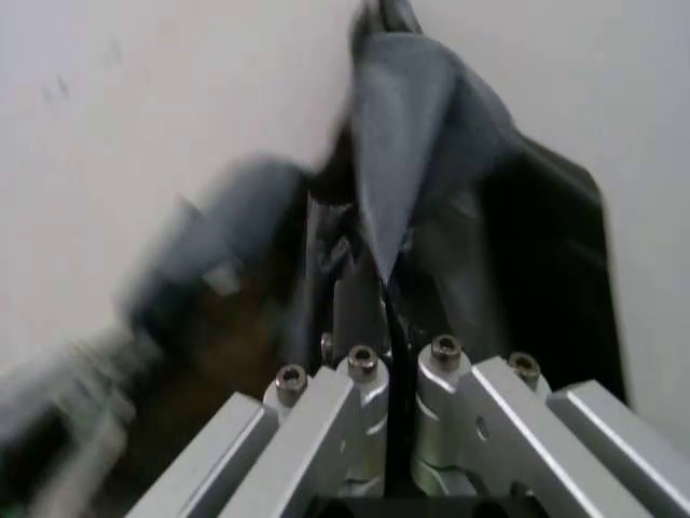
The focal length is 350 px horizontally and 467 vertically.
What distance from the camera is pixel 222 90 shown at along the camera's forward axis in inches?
14.84

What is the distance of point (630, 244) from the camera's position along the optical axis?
10.68 inches

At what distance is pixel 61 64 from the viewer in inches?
17.57

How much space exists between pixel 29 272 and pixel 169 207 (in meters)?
0.279

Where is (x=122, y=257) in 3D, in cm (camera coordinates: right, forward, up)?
(-28.2, 45.1, 0.5)

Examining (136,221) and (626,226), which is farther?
(136,221)

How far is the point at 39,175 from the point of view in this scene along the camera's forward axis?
0.483 metres

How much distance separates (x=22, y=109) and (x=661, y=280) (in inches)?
29.05

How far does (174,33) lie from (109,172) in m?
0.160

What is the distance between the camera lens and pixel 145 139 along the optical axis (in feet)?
1.372

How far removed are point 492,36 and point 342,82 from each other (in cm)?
13.3

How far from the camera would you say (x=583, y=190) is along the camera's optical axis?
0.224 m

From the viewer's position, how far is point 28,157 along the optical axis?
0.486m

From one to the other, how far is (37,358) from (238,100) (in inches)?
18.05

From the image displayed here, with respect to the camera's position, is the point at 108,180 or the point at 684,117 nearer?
the point at 684,117

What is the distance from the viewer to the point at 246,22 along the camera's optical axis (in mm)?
359

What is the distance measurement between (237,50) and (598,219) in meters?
0.342

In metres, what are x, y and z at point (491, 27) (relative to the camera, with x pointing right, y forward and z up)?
(0.124, 0.287, 0.145)

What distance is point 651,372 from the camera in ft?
0.907

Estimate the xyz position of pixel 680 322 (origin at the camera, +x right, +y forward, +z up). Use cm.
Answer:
(26.2, 26.6, -3.4)

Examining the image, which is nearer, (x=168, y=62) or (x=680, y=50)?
(x=680, y=50)
